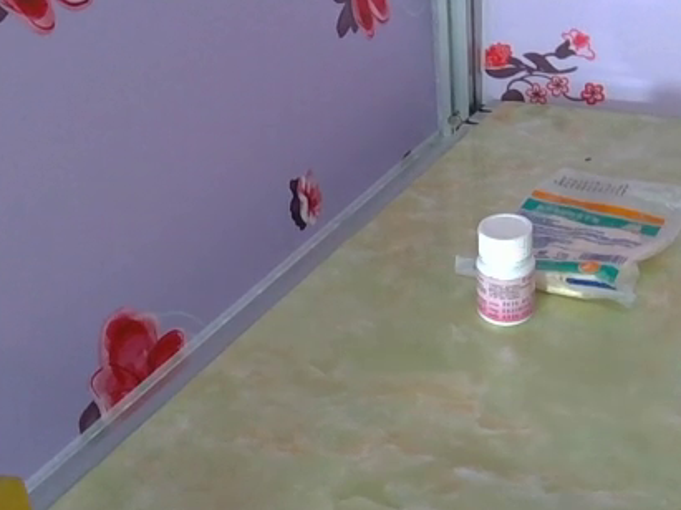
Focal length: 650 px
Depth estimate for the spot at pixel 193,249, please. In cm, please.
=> 40.9
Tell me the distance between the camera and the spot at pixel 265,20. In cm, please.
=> 41.9
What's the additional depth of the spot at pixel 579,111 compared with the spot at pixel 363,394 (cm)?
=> 23.6
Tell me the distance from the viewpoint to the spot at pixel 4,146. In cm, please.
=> 30.0
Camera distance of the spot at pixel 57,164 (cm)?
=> 32.3
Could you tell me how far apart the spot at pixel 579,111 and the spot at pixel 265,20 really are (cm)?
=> 27.3
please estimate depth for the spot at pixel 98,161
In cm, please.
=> 34.1
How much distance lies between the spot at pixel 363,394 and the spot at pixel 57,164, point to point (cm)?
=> 18.8
